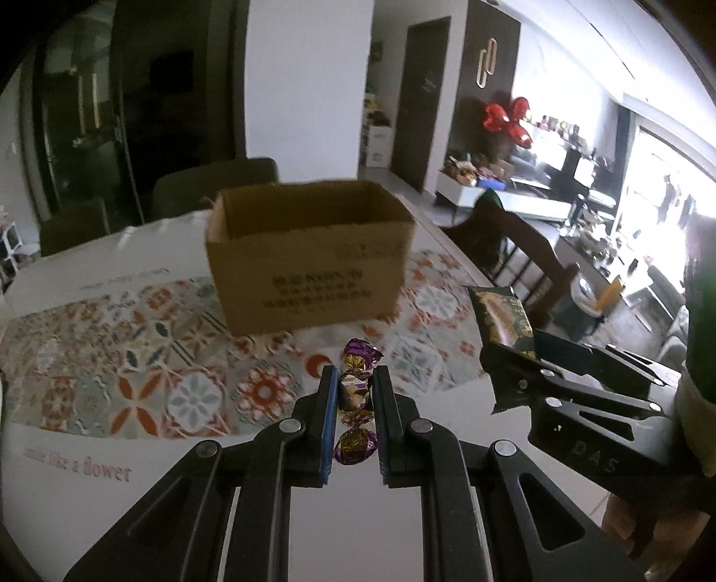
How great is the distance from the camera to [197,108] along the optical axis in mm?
1037

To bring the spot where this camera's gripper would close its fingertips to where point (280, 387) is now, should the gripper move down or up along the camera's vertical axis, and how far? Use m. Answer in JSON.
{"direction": "down", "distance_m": 0.061}

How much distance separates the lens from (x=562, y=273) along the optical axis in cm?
46.6

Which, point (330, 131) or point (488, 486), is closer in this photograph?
point (488, 486)

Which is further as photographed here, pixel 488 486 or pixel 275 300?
pixel 275 300

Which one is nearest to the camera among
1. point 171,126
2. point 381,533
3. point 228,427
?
point 381,533

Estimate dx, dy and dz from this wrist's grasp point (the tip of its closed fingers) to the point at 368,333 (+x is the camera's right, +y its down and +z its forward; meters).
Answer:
(0.019, 0.005, 0.240)

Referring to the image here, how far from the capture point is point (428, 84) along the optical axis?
7.172ft

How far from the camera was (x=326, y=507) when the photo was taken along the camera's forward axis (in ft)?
0.677

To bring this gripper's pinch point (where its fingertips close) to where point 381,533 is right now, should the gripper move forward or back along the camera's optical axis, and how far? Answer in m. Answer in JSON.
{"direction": "forward", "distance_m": 0.059}

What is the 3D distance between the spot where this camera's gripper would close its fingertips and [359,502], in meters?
0.174

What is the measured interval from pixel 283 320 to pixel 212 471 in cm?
29.2

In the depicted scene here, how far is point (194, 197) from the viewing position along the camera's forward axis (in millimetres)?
607

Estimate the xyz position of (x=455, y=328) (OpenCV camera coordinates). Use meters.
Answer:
(0.150, 0.035, 0.388)

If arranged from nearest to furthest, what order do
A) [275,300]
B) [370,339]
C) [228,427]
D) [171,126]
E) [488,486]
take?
[488,486]
[228,427]
[275,300]
[370,339]
[171,126]

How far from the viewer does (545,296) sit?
48.9 cm

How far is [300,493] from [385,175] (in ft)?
11.509

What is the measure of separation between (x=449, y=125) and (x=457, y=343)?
8.172 ft

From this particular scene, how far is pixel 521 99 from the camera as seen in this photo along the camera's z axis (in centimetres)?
175.4

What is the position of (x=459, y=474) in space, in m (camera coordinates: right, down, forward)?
(0.026, 0.043, 0.056)

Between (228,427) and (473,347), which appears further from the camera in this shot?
(473,347)

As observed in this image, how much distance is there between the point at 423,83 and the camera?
7.354ft

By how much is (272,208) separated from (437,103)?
9.027 ft

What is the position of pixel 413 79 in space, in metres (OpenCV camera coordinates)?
(0.685, -2.642, 2.369)

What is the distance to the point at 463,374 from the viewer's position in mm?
330

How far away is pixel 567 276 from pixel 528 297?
0.371 feet

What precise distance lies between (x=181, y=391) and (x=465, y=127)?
109.38 inches
